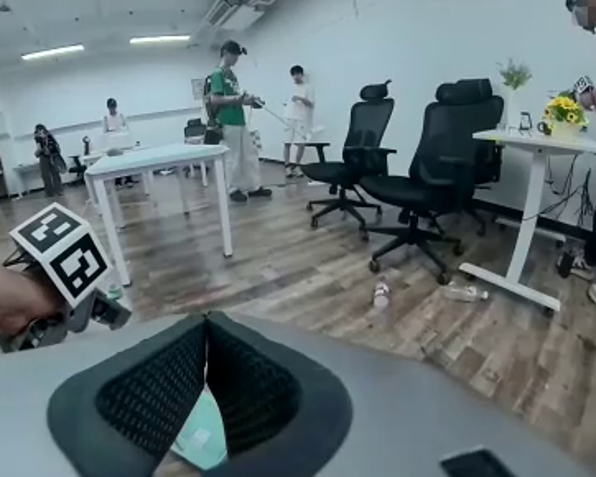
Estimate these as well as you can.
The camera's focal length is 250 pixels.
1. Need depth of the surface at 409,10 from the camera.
6.4ft
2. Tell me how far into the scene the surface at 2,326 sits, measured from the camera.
0.4ft
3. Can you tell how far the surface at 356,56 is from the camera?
8.7ft
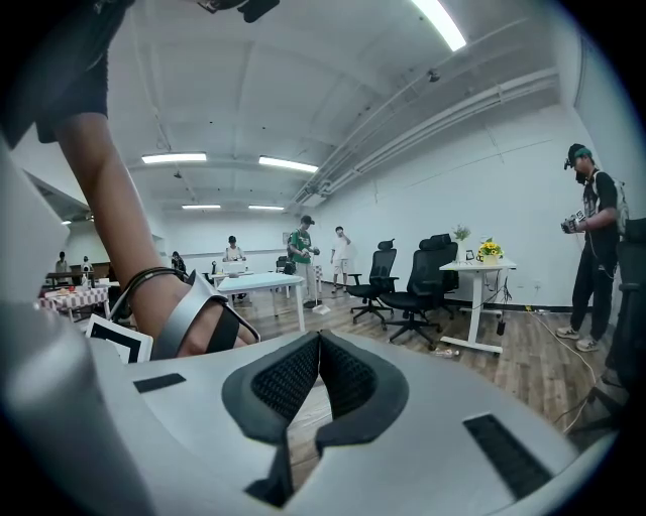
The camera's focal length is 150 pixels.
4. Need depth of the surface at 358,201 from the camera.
12.1ft
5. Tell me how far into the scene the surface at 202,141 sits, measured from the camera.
7.4ft
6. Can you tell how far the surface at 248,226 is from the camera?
17.6ft
